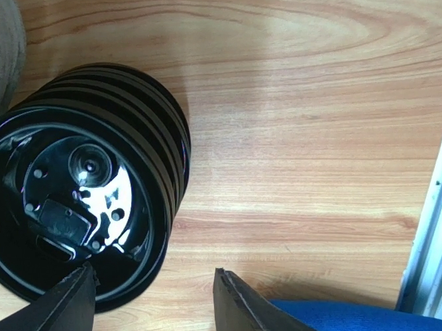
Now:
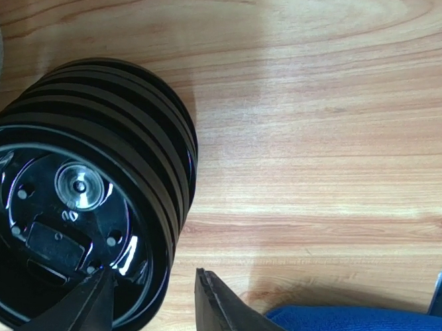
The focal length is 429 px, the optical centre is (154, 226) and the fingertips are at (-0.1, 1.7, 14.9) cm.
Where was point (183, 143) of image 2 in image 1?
[180, 137]
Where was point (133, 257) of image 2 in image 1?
[134, 233]
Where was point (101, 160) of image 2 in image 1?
[114, 139]
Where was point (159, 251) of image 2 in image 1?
[159, 227]
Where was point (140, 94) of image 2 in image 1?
[145, 92]
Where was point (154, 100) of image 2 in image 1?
[157, 99]
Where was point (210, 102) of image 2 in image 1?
[202, 107]
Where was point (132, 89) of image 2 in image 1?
[138, 87]
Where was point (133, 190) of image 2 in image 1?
[141, 167]
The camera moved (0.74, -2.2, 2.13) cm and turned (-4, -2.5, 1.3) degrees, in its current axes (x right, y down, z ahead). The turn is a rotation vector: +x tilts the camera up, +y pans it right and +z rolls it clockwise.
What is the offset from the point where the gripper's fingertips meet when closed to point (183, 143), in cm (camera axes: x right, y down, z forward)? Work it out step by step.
Match in image 1: (180, 137)
Lens distortion: small
Corrected for the turn = (180, 137) rotated by (4, 2.5, -1.3) degrees = (197, 104)
Parallax in y = 104 - 143 = -39 px
Pixels from centre = 104 - 226 = -122 px
Depth = (focal length * move down - pixels from centre * move ahead) / parallax = (429 * (-2.2) - (-122) * 2.13) / (-39) = (-943.8 - (-259.86)) / (-39) = -683.94 / (-39) = 17.5 cm
Right of the camera = (x - centre x) * depth / focal length = (183 - 154) * 17.5 / 429 = 1.2 cm
Down from the camera = (y - centre y) * depth / focal length = (143 - 226) * 17.5 / 429 = -3.4 cm
Offset = (right, down, depth) - fingertips = (1.2, -3.4, 17.5) - (-0.1, 1.7, 14.9) = (1.3, -5.1, 2.6) cm
Between the fingers? no
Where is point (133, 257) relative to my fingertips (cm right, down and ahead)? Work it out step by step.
Match in image 1: (134, 233)
Lens distortion: small
Corrected for the turn = (134, 233) rotated by (4, 2.5, -1.3) degrees = (153, 203)
Parallax in y = 203 - 257 = -54 px
Pixels from centre = 203 - 226 = -23 px
Depth = (focal length * move down - pixels from centre * move ahead) / parallax = (429 * (-2.2) - (-23) * 2.13) / (-54) = (-943.8 - (-48.99)) / (-54) = -894.81 / (-54) = 16.6 cm
Right of the camera = (x - centre x) * depth / focal length = (133 - 154) * 16.6 / 429 = -0.8 cm
Down from the camera = (y - centre y) * depth / focal length = (257 - 226) * 16.6 / 429 = 1.2 cm
Offset = (right, down, depth) - fingertips = (-0.8, 1.2, 16.6) - (-0.1, 1.7, 14.9) = (-0.7, -0.5, 1.7) cm
Between the fingers? maybe
